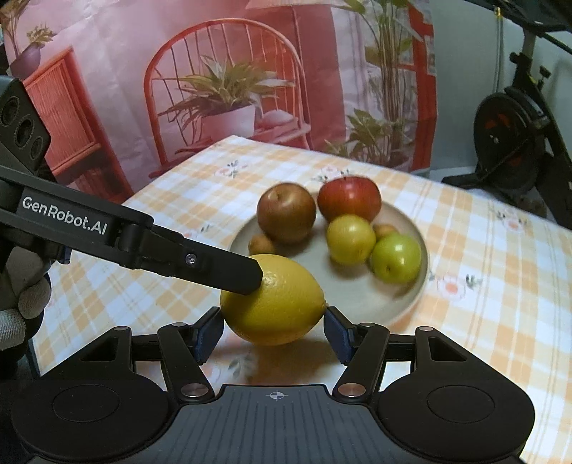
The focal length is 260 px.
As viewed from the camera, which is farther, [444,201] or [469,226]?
[444,201]

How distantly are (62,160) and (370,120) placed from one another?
2.985 feet

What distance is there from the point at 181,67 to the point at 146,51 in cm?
10.3

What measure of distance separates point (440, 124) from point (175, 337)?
4.741 ft

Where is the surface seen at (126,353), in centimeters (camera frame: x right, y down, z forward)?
(-4.4, 3.1, 6.7)

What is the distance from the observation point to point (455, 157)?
116.6cm

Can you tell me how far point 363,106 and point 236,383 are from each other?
79.0 cm

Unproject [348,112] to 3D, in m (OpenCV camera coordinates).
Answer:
(0.223, -0.406, 0.698)

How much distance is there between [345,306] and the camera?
22.4 centimetres

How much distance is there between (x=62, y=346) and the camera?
243mm

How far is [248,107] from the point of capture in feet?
2.026

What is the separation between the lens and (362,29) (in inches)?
20.64

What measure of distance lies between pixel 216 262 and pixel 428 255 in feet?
0.630

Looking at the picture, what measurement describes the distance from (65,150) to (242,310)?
0.722 m

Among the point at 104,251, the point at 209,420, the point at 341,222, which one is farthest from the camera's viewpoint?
the point at 341,222

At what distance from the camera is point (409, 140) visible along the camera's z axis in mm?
790

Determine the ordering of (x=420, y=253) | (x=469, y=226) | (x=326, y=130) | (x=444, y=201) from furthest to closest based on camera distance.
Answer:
(x=326, y=130) > (x=444, y=201) > (x=469, y=226) > (x=420, y=253)

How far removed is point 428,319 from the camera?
0.199 metres

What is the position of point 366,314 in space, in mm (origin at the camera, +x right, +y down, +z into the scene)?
(79, 55, 213)

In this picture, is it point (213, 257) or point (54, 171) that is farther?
point (54, 171)

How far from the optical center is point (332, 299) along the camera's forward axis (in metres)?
0.233

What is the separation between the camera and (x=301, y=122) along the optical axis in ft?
2.261
